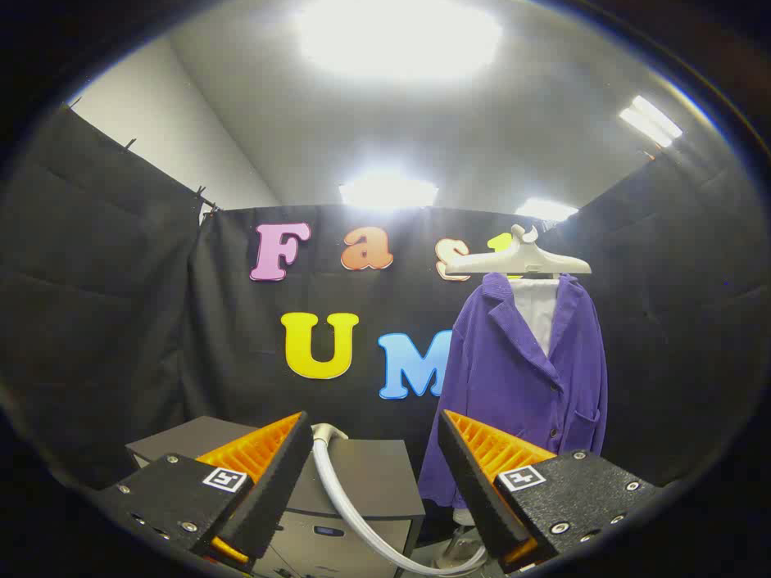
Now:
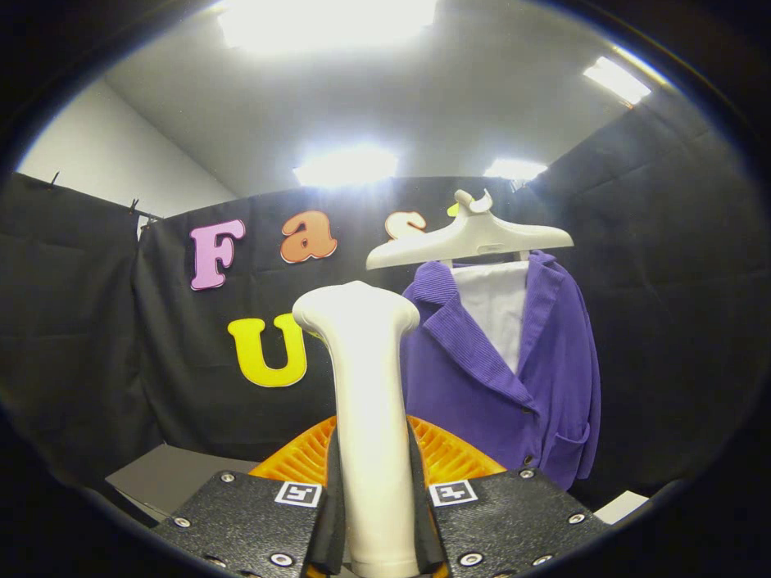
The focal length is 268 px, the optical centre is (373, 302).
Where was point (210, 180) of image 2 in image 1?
[263, 186]
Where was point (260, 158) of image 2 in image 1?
[312, 171]
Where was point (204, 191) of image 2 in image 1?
[257, 195]
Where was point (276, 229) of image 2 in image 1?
[339, 238]
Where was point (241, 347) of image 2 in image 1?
[290, 338]
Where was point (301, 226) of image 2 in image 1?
[362, 238]
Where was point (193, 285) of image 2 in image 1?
[253, 275]
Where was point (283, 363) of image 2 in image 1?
[329, 358]
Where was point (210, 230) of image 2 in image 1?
[277, 228]
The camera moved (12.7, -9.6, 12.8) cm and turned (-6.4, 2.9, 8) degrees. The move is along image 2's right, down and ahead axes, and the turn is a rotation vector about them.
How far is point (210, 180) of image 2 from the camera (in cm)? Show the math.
In image 1: (263, 186)
Lens distortion: too large to triangulate
Depth ≈ 219.5 cm
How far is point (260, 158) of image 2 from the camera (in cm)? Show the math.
In image 1: (312, 171)
Lens distortion: too large to triangulate
Depth ≈ 231.6 cm
